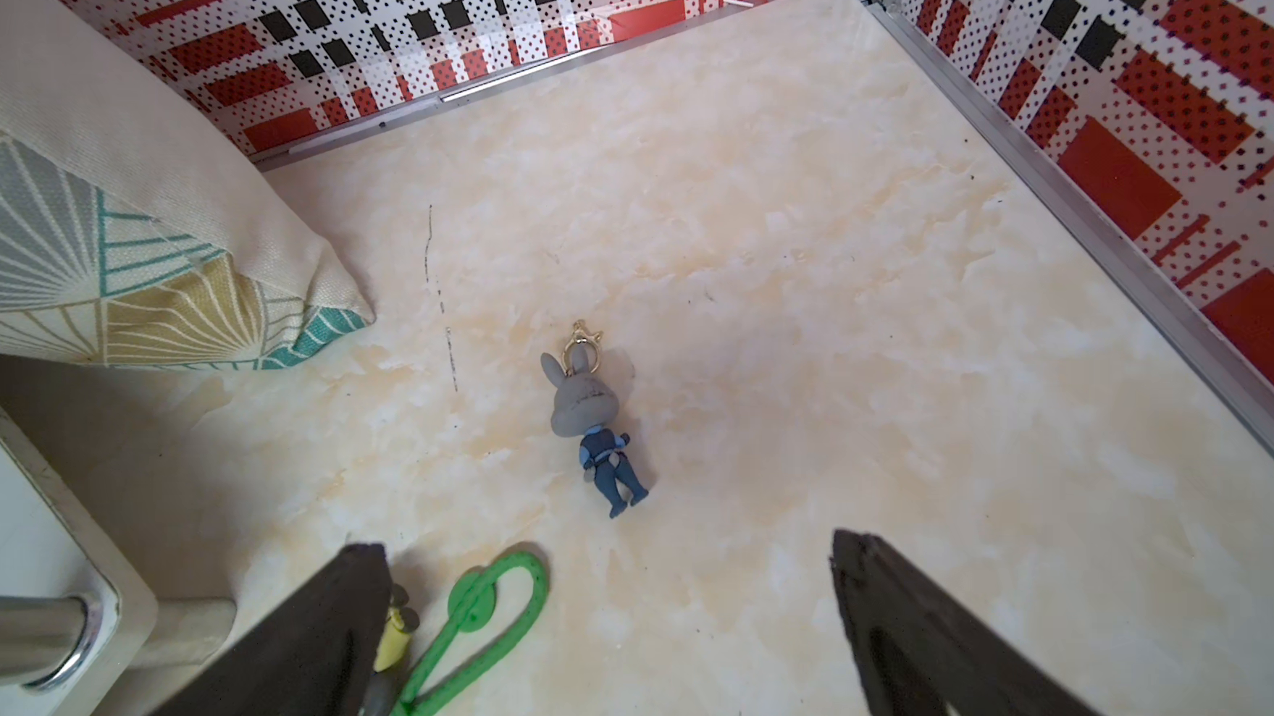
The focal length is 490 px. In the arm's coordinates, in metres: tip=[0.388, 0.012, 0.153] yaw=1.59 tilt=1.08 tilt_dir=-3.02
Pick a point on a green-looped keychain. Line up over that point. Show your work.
Green-looped keychain: at (494, 596)
Spot straight below the gripper: (671, 626)
Offset right in the picture ≈ -0.082 m
Offset up in the picture ≈ 0.012 m
Picture right, in the arm's axes = (cos(yaw), sin(yaw)) = (cos(1.59), sin(1.59)) = (-0.019, 1.000)
Picture up, in the arm's axes = (-sin(yaw), cos(yaw)) = (-1.000, -0.019)
Move = offset right × picture right + offset up × picture up = -0.082 × (-0.019, 1.000) + 0.012 × (-1.000, -0.019) = (-0.010, -0.082) m
New position = tip + move = (0.388, 0.012) + (-0.010, -0.082) = (0.378, -0.070) m
Distance to move = √((-0.010)² + (-0.082)²) = 0.083 m
Lined up to begin with (within 0.02 m)? 0.083 ≥ 0.02, so no
